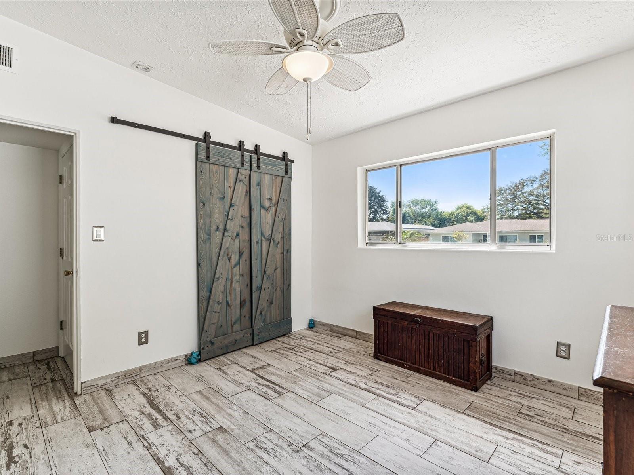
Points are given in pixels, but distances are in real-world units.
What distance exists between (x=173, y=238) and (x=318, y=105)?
2.00m

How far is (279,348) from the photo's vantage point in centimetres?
370

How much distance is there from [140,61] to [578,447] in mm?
4194

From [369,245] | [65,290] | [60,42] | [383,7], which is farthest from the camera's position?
[369,245]

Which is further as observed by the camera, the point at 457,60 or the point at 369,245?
the point at 369,245

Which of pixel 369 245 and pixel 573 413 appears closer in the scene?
pixel 573 413

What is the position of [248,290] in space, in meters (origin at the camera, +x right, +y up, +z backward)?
(-0.82, -0.63, -3.75)

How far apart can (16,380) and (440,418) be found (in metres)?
3.60

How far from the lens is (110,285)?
8.88 feet

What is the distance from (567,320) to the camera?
2.54 metres

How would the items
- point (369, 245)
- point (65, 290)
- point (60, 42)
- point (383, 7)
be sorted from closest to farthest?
point (383, 7), point (60, 42), point (65, 290), point (369, 245)

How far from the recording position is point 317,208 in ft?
14.9

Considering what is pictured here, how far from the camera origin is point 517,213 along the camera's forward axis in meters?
2.90

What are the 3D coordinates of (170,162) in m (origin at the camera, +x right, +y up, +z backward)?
(-1.44, 0.74, -3.08)

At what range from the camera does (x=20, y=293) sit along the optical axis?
3.21m

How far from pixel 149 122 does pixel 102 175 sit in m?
0.67

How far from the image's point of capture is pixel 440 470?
5.69 feet

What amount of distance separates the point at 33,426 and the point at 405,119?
13.7ft

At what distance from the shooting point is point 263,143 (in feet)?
12.9

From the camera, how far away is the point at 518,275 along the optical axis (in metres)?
2.77

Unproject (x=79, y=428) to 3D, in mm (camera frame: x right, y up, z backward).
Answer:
(-1598, -1284, -2104)

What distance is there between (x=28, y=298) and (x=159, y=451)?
2556mm

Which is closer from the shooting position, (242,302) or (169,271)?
(169,271)
